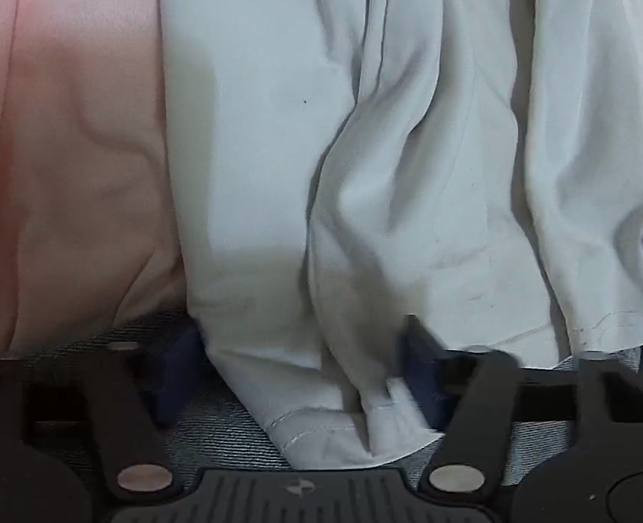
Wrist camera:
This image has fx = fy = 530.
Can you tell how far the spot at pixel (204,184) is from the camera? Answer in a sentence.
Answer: From where the picture was taken, the spot at pixel (204,184) is about 12.0 cm away.
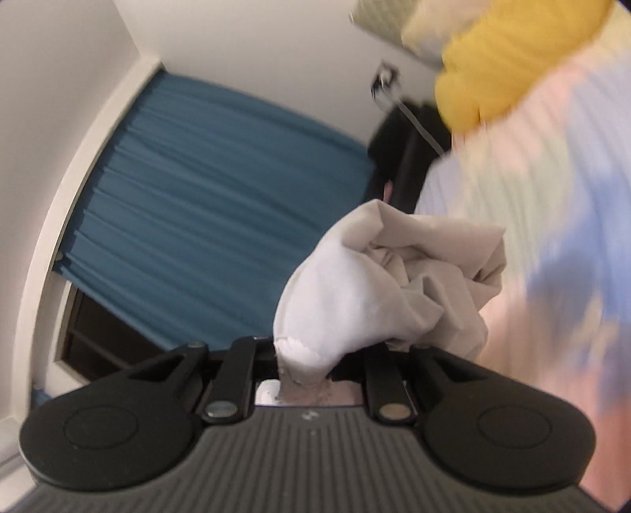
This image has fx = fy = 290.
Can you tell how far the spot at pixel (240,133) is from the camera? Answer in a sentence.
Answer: From where the picture was taken, the spot at pixel (240,133) is about 173.9 cm away.
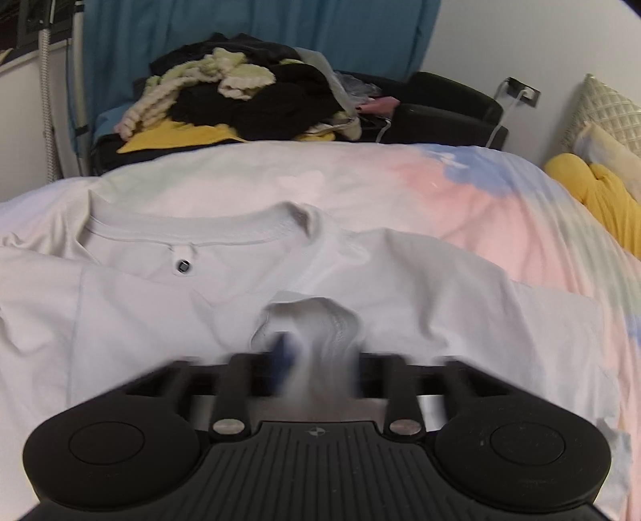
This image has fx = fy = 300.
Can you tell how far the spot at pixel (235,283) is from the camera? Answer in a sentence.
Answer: From where the picture was taken, the spot at pixel (235,283) is about 20.1 cm away.
